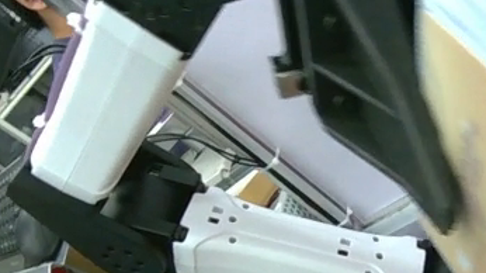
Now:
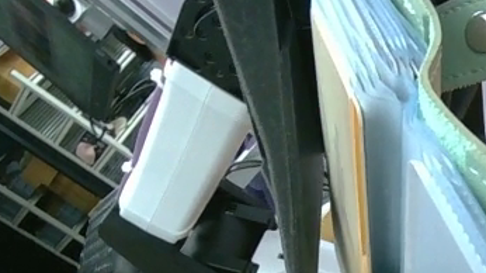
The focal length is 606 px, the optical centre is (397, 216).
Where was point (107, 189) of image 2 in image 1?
out of view
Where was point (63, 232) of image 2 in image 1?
out of view
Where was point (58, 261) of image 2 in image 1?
out of view
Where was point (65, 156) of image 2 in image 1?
out of view
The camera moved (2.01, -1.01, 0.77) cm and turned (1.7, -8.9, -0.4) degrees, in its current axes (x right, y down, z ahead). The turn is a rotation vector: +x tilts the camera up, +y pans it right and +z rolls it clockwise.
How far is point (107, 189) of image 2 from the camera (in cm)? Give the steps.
Same point in image 1: out of view, so can't triangulate
Depth ≈ 443.0 cm
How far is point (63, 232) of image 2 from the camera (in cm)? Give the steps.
Same point in image 1: out of view, so can't triangulate
Depth ≈ 450.3 cm
